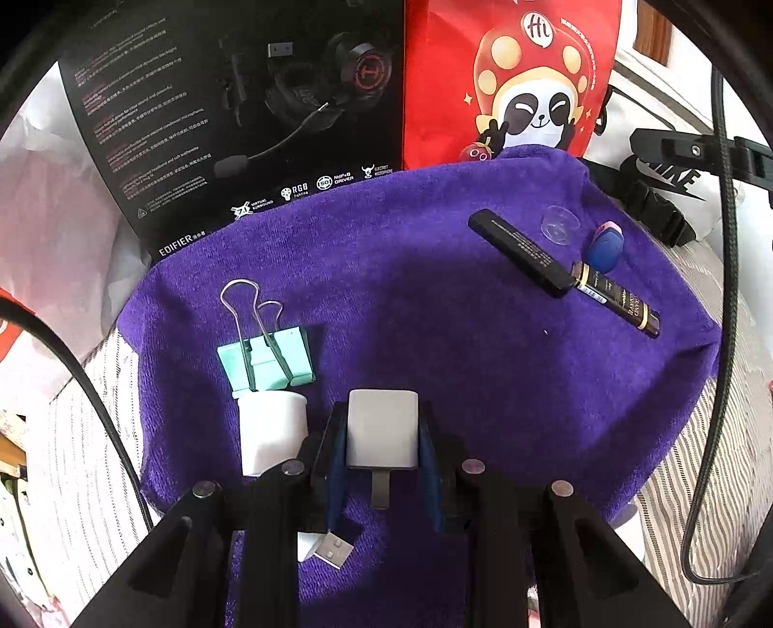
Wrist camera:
> If the robot was trying to centre the teal binder clip, did its aim overshoot to the right?
[A] no [B] yes
[B] yes
> To grab the teal binder clip from the side while staying clear of the white charger block at (382, 428), approach from its left or right side, camera's view?
[A] right [B] left
[B] left
